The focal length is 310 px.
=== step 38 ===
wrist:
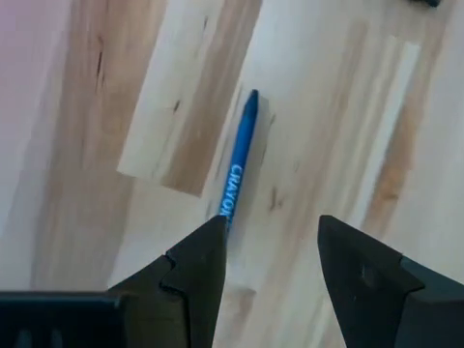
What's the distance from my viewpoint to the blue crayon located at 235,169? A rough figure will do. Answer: 16 centimetres
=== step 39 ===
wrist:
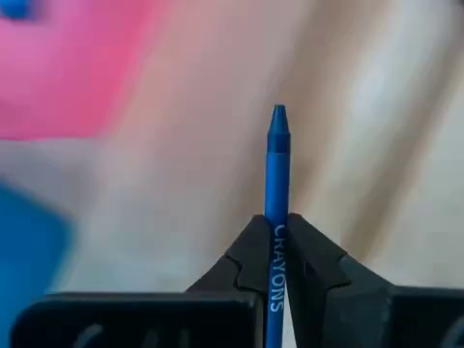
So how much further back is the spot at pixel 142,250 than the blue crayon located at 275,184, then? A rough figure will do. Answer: 8 centimetres
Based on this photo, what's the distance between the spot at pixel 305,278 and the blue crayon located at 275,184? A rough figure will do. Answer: 3 centimetres
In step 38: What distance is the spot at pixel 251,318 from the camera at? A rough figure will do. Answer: 17 centimetres
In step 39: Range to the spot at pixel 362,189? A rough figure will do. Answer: 16 centimetres
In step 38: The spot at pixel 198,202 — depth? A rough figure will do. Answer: 16 centimetres
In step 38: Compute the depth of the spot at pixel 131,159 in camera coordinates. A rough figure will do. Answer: 16 centimetres
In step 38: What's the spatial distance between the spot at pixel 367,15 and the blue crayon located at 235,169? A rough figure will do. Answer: 11 centimetres
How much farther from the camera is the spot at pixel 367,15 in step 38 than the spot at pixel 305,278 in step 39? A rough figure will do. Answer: 9 centimetres
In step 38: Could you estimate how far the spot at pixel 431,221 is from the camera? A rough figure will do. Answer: 17 centimetres
